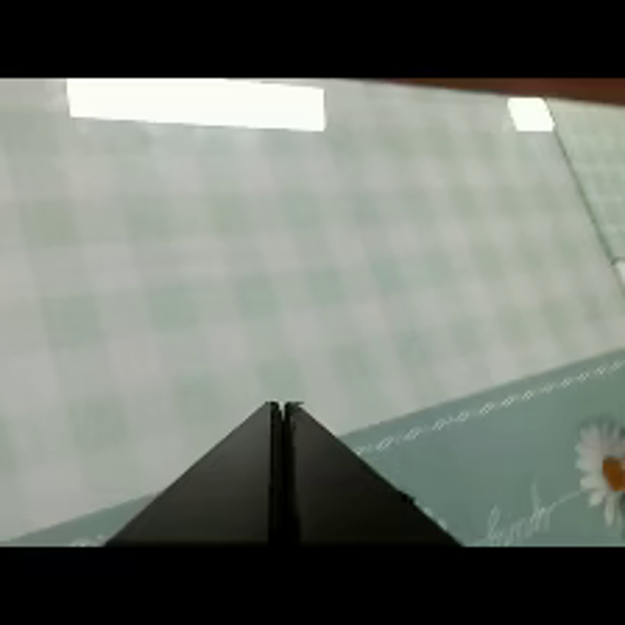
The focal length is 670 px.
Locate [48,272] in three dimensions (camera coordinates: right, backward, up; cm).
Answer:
(-17.2, -47.6, 3.7)

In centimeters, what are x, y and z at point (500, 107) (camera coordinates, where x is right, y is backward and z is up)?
(26.2, -83.8, 27.1)

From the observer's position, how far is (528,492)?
0.656 metres

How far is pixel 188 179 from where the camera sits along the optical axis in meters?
0.561

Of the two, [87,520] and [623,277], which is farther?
[623,277]

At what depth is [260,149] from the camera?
612mm

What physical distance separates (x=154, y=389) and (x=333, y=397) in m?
0.158

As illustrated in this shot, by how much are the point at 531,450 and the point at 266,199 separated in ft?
1.197

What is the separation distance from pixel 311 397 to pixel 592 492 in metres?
0.352

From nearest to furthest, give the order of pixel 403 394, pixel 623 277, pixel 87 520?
pixel 87 520 → pixel 403 394 → pixel 623 277

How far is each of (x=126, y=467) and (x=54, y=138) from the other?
25.3 centimetres

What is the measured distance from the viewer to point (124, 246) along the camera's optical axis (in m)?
0.512

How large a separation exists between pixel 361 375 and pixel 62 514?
276mm

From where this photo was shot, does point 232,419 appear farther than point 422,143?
No

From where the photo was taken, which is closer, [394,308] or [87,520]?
[87,520]

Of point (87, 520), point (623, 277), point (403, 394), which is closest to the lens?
point (87, 520)

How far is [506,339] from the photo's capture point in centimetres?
70.9

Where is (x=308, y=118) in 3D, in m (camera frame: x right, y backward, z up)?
(0.017, -0.655, 0.200)

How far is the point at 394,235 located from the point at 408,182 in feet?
0.236

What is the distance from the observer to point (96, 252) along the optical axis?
499 mm

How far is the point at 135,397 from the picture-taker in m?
0.482

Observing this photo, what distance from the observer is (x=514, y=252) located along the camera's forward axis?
76.1cm

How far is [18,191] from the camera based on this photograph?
1.581ft
